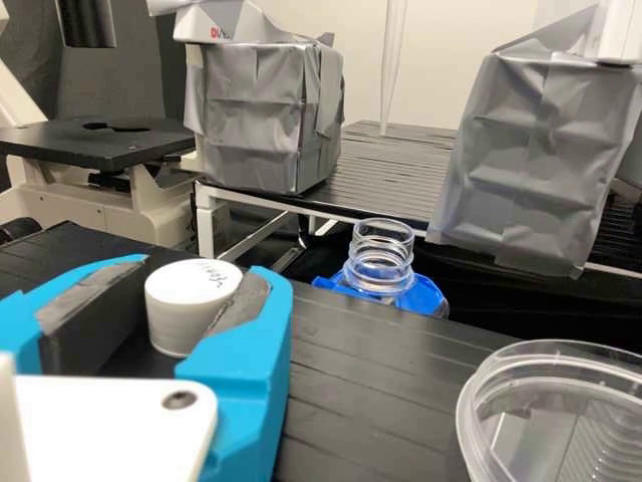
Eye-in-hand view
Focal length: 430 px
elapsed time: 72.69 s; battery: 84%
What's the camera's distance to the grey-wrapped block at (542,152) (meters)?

around 0.252m

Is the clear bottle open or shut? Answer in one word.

Open

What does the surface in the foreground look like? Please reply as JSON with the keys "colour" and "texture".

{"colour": "black", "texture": "lined or grooved"}

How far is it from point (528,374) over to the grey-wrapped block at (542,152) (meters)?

around 0.143m

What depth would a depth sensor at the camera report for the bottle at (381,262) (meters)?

around 0.233m

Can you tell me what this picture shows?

A blue gripper holds a round white cap above a dark surface, with a clear bottle, a clear plastic container and objects wrapped in grey tape nearby.

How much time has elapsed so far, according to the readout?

72.69 seconds

